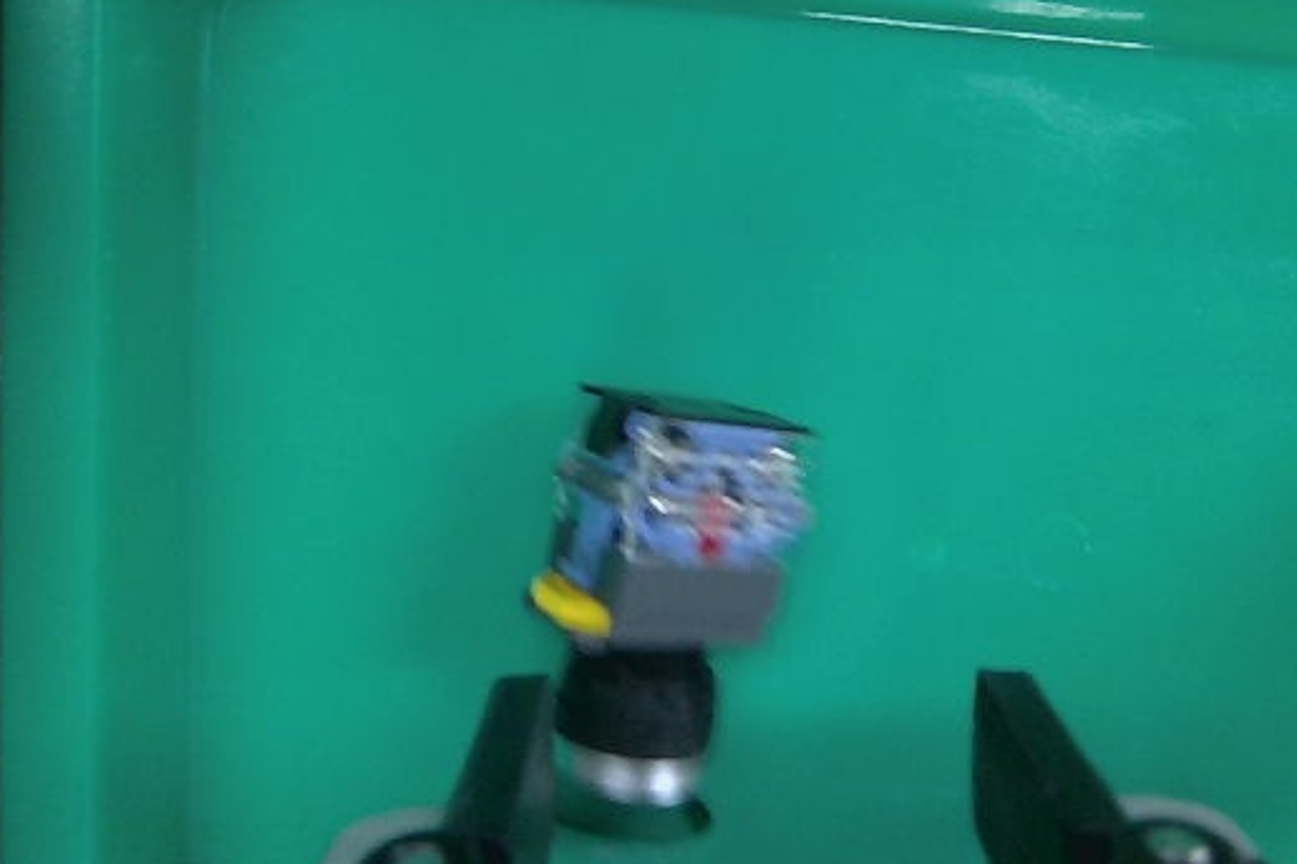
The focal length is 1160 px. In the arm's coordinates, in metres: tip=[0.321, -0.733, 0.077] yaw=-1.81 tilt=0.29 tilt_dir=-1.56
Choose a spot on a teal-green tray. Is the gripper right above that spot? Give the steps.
Teal-green tray: pixel (1177, 215)
Where the gripper would land: (693, 668)
Gap right in the image ≈ 0.119 m
Gap up in the image ≈ 0.076 m
Image right, in the arm's axes = (cos(yaw), sin(yaw)) = (cos(-1.81), sin(-1.81)) = (-0.237, -0.972)
Image up, in the arm's axes = (-sin(yaw), cos(yaw)) = (0.972, -0.237)
Move = gap right * image right + gap up * image up = 0.119 * (-0.237, -0.972) + 0.076 * (0.972, -0.237) = (0.046, -0.134) m
New position = tip + move = (0.321, -0.733) + (0.046, -0.134) = (0.367, -0.867) m
Length of the move = sqrt(0.046^2 + (-0.134)^2) = 0.142 m
Lined up (within 0.02 m)? 0.142 >= 0.02, so no
